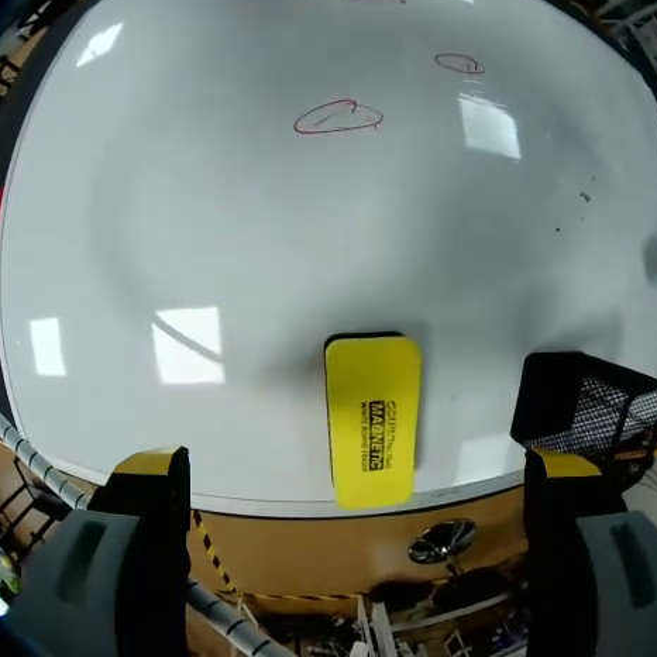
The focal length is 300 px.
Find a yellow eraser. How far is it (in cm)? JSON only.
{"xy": [372, 371], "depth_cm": 15.2}
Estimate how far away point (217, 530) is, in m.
0.20
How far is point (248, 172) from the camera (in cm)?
15.0
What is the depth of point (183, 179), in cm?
14.5
